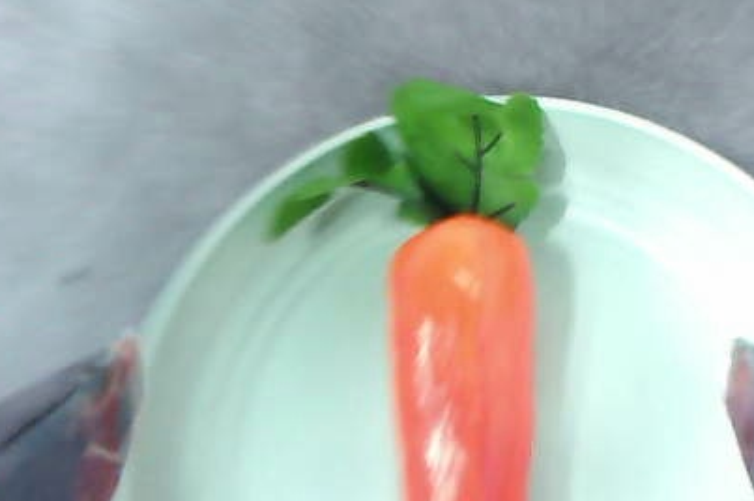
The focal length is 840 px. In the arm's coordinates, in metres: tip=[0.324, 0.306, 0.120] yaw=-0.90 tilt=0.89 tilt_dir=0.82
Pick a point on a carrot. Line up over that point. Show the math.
Carrot: at (463, 408)
Going straight down, the gripper lands at: (493, 462)
Offset right in the picture ≈ -0.006 m
Offset up in the picture ≈ 0.011 m
Picture right, in the arm's axes = (cos(yaw), sin(yaw)) = (cos(-0.90), sin(-0.90)) = (0.622, -0.783)
Picture up, in the arm's axes = (-sin(yaw), cos(yaw)) = (0.783, 0.622)
Move = offset right × picture right + offset up × picture up = -0.006 × (0.622, -0.783) + 0.011 × (0.783, 0.622) = (0.005, 0.012) m
New position = tip + move = (0.324, 0.306) + (0.005, 0.012) = (0.329, 0.318) m
Distance to move = √(0.005² + 0.012²) = 0.013 m
Lined up already (within 0.02 m)? 0.013 < 0.02, so yes
